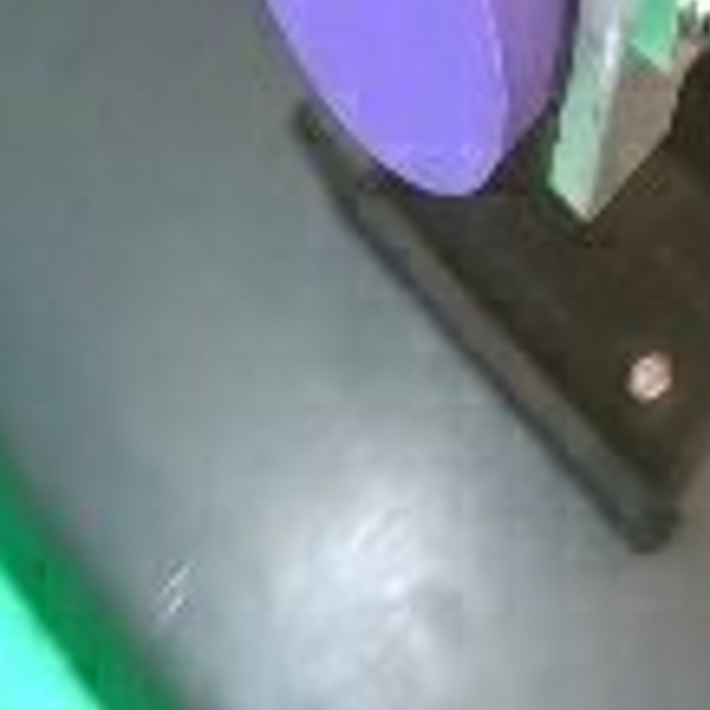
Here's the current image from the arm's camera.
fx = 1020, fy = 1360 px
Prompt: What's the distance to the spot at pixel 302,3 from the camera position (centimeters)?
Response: 14.5 centimeters.

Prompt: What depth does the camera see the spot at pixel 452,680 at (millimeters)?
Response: 306 millimeters.

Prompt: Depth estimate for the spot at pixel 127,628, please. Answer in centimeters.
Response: 32.6 centimeters.

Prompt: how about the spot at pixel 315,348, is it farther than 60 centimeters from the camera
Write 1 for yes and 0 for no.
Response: 0

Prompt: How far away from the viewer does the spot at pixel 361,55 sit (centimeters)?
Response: 13.9 centimeters.

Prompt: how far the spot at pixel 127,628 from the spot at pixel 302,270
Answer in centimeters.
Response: 9.9 centimeters.

